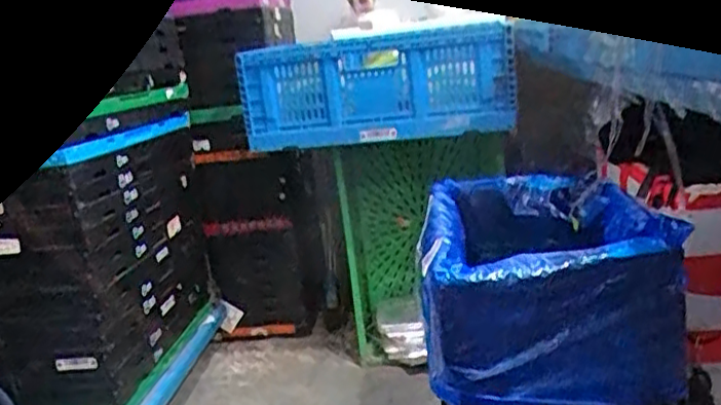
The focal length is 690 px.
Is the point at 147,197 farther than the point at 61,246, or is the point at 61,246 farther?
the point at 147,197

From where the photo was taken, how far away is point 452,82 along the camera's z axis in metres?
1.654

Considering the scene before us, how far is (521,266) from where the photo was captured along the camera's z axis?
0.611 m

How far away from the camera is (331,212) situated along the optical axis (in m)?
2.140

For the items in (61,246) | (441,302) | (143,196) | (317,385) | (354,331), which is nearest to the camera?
(441,302)

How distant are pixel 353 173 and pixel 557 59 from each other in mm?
820

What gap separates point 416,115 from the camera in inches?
61.56

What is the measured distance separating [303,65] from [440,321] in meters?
1.102

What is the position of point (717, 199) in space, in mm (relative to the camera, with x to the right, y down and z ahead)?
(533, -4, 1031)

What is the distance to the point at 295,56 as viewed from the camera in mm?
1629

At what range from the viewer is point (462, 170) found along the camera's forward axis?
1999 mm

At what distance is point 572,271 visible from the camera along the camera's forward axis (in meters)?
0.618

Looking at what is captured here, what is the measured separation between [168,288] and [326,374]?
0.483 metres

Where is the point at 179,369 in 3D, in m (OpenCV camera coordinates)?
(-0.459, 0.423, 1.748)

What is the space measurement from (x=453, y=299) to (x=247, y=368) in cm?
146.1

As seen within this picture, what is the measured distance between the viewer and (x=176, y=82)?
1.747 meters

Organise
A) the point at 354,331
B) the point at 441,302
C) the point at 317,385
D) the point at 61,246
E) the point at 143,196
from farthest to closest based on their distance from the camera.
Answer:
the point at 354,331, the point at 317,385, the point at 143,196, the point at 61,246, the point at 441,302

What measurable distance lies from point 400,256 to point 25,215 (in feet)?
3.447

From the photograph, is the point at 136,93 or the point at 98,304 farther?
the point at 136,93

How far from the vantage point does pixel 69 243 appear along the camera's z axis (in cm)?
130.6

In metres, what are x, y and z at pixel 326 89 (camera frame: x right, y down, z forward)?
(-0.080, -0.261, 1.602)

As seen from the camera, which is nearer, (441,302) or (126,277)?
(441,302)

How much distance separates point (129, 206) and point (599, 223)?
1002mm
